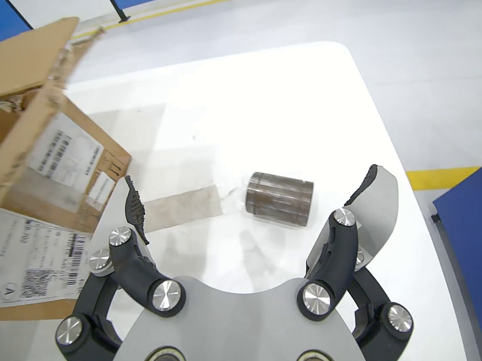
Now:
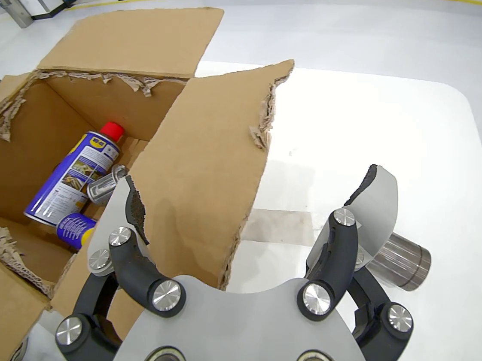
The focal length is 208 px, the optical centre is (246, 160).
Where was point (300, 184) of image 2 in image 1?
[204, 163]
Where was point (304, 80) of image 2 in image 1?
[202, 70]
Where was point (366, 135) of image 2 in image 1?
[261, 103]
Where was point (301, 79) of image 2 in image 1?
[200, 70]
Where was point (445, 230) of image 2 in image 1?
[339, 162]
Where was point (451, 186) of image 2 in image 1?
[340, 123]
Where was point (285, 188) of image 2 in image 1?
[191, 171]
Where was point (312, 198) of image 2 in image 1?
[217, 172]
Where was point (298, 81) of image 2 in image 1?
[197, 72]
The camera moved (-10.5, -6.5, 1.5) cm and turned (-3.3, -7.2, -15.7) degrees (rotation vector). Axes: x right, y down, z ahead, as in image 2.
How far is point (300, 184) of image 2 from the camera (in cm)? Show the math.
Same point in image 1: (204, 163)
Lens distortion: small
With the camera's turn undone = (204, 163) rotated by (3.3, 7.2, 15.7) degrees = (233, 143)
Parallax in x = 233 - 300 = -67 px
Pixels from centre = 233 - 246 = -13 px
Depth = (focal length * move right - pixels from centre * move ahead) / parallax = (208 * (-10.5) - (-13) * 1.5) / (-67) = (-2184 - (-19.5)) / (-67) = -2164.5 / (-67) = 32.3 cm
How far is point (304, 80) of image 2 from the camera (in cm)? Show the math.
Same point in image 1: (202, 70)
Lens distortion: small
With the camera's turn undone = (202, 70) rotated by (3.3, 7.2, 15.7) degrees = (255, 51)
Parallax in x = 255 - 304 = -49 px
Pixels from centre = 255 - 246 = 9 px
Depth = (focal length * move right - pixels from centre * move ahead) / parallax = (208 * (-10.5) - 9 * 1.5) / (-49) = (-2184 - 13.5) / (-49) = -2197.5 / (-49) = 44.8 cm
